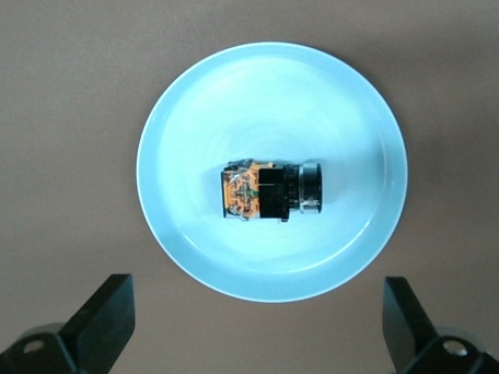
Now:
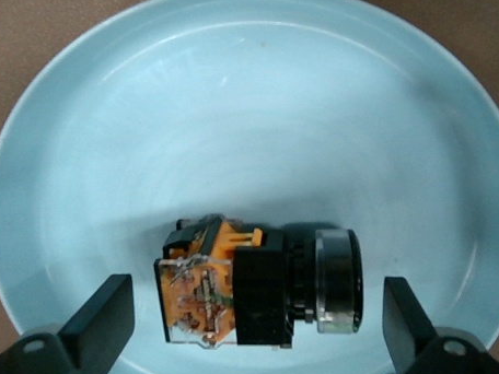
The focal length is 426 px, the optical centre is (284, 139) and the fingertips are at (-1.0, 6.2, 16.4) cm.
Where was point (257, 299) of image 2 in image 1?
[270, 191]
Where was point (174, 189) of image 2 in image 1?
[228, 143]
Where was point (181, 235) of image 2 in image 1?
[231, 164]
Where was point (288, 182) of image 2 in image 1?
[286, 140]
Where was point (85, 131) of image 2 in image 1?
[186, 114]
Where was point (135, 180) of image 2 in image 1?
[208, 139]
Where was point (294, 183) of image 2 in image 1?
[289, 141]
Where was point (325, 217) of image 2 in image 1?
[305, 160]
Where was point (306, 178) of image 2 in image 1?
[295, 138]
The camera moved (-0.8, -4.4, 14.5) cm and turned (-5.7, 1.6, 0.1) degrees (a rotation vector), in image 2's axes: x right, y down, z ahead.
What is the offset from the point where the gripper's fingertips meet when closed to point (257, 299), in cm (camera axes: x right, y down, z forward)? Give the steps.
In image 1: (270, 191)
Lens distortion: small
Without the rotation = (270, 191) rotated by (5.7, -1.6, -0.1) degrees = (258, 148)
Shift in y = 148 - 299 = -151 px
Pixels from centre = 148 - 139 = 9 px
Depth = (focal length * move down - pixels from centre * move ahead) / shift = (426 * (-4.4) - 9 * 14.5) / (-151) = (-1874.4 - 130.5) / (-151) = -2004.9 / (-151) = 13.3 cm
Right of the camera = (x - centre x) * depth / focal length = (257 - 284) * 13.3 / 426 = -0.8 cm
Down from the camera = (y - centre y) * depth / focal length = (299 - 139) * 13.3 / 426 = 5.0 cm
Offset = (right, down, depth) - fingertips = (-0.8, 5.0, 13.3) - (-1.0, 6.2, 16.4) = (0.2, -1.2, -3.1) cm
Between the fingers? maybe
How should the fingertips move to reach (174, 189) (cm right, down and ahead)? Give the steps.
In image 1: (228, 143)
Lens distortion: small
Without the rotation = (228, 143) rotated by (5.7, -1.6, -0.1) degrees = (216, 101)
Shift in y = 101 - 189 = -88 px
Pixels from centre = 101 - 139 = -38 px
Depth = (focal length * move down - pixels from centre * move ahead) / shift = (426 * (-4.4) - (-38) * 14.5) / (-88) = (-1874.4 - (-551)) / (-88) = -1323.4 / (-88) = 15.0 cm
Right of the camera = (x - centre x) * depth / focal length = (174 - 284) * 15.0 / 426 = -3.9 cm
Down from the camera = (y - centre y) * depth / focal length = (189 - 139) * 15.0 / 426 = 1.8 cm
Offset = (right, down, depth) - fingertips = (-3.9, 1.8, 15.0) - (-1.0, 6.2, 16.4) = (-2.9, -4.4, -1.4) cm
Between the fingers? no
